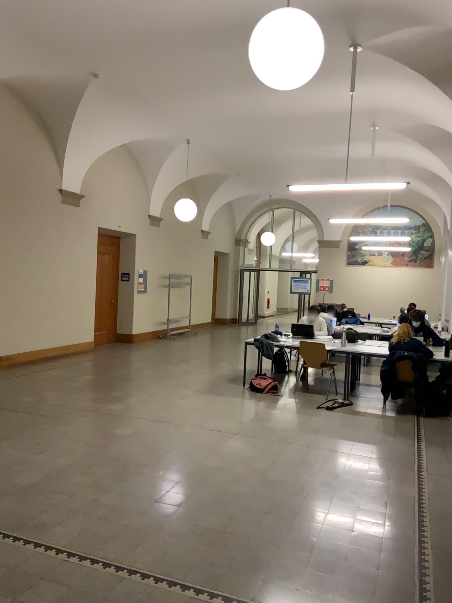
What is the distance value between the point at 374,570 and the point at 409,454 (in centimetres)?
212

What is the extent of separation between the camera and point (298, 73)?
10.6 feet

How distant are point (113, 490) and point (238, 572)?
53.2 inches

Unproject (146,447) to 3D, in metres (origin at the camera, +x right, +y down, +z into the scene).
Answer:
(-0.75, 1.45, 4.75)

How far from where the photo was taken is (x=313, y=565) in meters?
2.94

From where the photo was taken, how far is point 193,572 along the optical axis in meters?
2.80

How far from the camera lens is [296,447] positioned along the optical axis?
4.93 m

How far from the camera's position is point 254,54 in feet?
10.3

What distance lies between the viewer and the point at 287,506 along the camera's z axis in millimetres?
3664

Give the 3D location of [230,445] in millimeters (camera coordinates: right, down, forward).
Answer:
(55, 1481, 4934)

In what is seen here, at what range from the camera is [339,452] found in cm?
484

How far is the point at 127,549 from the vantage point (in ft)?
9.86

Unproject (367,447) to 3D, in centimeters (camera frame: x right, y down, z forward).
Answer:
(141, 152, 498)

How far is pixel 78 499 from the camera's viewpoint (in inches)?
142

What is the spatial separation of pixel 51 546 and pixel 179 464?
5.06 ft
